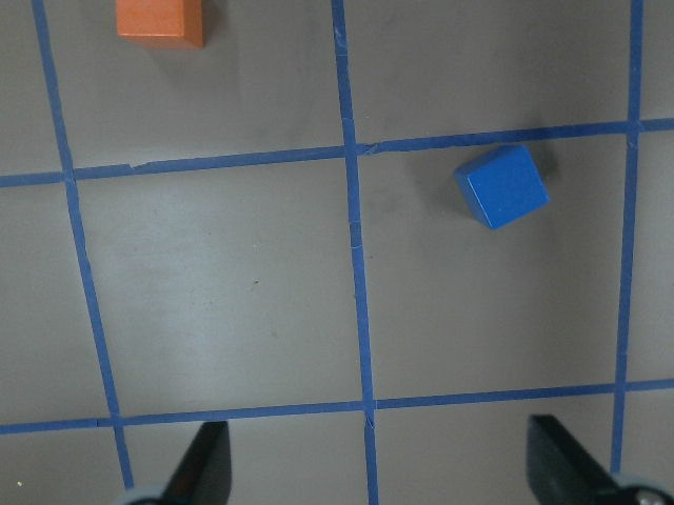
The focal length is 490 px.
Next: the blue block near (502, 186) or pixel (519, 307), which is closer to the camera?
blue block near (502, 186)
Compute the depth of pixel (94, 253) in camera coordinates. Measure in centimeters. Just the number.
43.6
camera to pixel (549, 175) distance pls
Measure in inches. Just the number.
16.3
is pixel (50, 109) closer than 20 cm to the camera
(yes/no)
No
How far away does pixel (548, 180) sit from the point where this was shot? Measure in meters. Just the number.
0.415
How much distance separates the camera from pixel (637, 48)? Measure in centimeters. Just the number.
39.1
